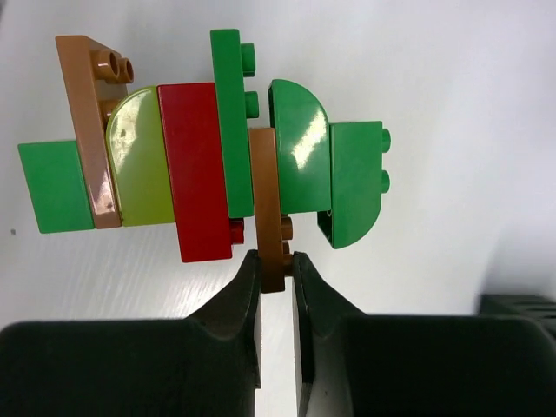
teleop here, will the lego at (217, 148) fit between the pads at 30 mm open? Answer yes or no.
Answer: Yes
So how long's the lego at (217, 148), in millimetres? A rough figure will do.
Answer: About 62 mm
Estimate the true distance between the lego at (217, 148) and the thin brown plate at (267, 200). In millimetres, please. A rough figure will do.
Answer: About 25 mm
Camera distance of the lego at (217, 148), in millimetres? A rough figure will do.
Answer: About 117 mm
